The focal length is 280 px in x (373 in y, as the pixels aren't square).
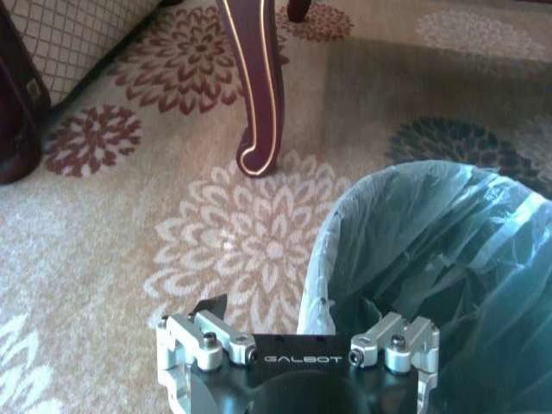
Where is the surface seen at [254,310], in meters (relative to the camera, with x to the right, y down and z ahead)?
(-0.042, 0.131, 0.482)

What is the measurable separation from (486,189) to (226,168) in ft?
1.737

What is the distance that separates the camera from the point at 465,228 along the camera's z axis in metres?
0.259

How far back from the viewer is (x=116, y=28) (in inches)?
33.49

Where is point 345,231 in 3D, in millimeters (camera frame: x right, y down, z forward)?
(53, 14, 224)

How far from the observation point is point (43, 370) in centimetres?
42.0

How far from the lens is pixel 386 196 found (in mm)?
243

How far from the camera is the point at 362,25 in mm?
1162

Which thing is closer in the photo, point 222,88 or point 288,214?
point 288,214

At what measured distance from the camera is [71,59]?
2.324ft

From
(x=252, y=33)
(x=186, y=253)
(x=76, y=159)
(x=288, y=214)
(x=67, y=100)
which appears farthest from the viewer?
(x=67, y=100)

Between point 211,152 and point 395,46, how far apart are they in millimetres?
802

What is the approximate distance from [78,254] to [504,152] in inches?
39.54

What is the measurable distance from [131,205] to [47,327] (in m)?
0.218

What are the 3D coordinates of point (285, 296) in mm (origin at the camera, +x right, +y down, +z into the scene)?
(10, 117, 498)

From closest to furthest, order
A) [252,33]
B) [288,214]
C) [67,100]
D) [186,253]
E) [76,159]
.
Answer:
[252,33], [186,253], [288,214], [76,159], [67,100]

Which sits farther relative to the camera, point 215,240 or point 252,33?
point 215,240

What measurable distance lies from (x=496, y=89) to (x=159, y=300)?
3.612ft

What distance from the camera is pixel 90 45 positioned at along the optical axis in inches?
29.94

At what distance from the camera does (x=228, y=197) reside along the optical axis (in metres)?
0.619

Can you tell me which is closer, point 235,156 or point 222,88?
point 235,156

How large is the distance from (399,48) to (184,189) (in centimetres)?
89.7

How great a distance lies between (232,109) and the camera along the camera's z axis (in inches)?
31.32
